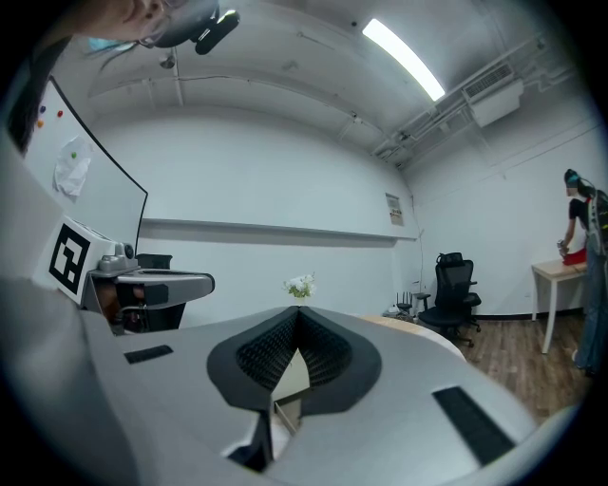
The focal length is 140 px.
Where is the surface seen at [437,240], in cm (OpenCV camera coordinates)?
(239.5, 2.0, 203.2)

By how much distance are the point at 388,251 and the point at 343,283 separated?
3.388 ft

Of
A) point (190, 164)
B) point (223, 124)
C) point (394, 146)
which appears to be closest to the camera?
point (190, 164)

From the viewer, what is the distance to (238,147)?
131.9 cm

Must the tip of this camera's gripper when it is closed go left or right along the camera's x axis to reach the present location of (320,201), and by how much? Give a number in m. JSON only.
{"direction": "right", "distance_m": 0.194}

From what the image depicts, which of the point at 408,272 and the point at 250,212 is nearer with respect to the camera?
the point at 250,212

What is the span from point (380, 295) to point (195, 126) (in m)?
3.201

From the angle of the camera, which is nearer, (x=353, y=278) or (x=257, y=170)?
(x=257, y=170)

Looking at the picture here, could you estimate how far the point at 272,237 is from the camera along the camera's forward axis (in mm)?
1384

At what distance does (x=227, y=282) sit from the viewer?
113.3 centimetres

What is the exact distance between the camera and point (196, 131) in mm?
1156

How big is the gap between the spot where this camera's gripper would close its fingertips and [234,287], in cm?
125.3

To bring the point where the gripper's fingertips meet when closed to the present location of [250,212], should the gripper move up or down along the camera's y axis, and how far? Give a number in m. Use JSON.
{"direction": "up", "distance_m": 0.299}

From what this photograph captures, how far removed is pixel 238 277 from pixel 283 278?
1.351 feet

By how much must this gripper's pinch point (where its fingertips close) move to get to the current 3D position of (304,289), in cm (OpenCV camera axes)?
(1.0, 16.5, 50.7)

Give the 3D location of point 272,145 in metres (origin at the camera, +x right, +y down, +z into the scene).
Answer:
(-0.368, -1.095, 1.486)

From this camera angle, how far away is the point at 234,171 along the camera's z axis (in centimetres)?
125.0

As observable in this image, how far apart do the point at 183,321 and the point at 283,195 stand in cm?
147.2

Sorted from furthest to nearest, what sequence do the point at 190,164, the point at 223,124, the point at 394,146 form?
the point at 394,146 → the point at 223,124 → the point at 190,164

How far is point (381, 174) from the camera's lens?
2.263m

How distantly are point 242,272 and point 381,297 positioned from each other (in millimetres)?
1836

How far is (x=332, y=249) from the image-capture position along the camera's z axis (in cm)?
164.8

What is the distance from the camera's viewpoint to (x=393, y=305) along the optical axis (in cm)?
189.8

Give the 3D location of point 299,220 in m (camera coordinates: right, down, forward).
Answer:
(-0.040, -0.186, 1.407)

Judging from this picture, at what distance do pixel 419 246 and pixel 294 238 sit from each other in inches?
98.46

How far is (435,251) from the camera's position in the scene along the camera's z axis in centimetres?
205.1

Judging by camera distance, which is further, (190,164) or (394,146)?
(394,146)
